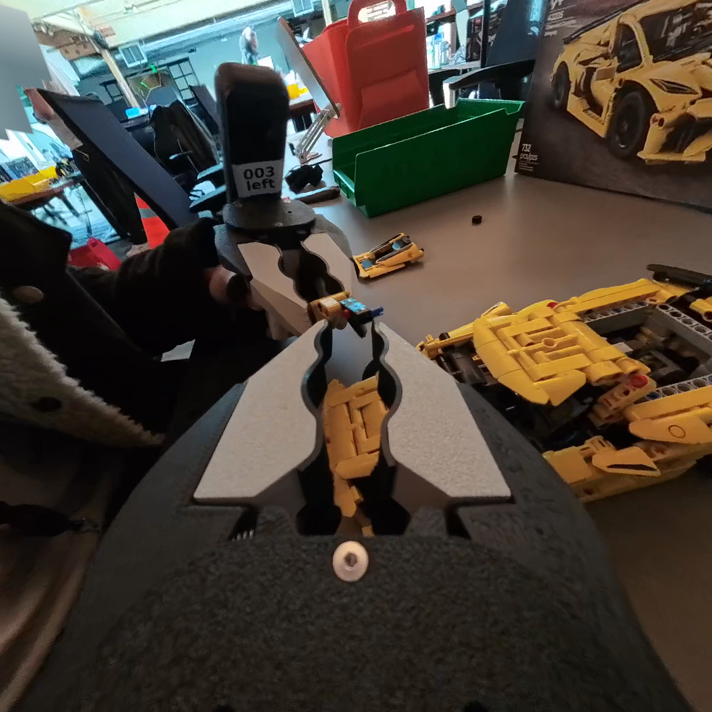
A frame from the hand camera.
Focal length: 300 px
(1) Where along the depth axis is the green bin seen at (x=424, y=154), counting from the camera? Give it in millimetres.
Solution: 477
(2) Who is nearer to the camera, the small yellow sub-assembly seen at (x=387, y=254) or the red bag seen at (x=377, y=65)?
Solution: small yellow sub-assembly
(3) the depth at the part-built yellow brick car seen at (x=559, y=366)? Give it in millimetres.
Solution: 150
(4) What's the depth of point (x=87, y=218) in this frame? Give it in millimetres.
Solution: 3547
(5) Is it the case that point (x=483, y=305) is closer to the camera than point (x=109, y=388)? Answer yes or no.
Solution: no
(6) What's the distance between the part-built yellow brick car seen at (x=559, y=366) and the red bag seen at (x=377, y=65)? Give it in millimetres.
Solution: 1076
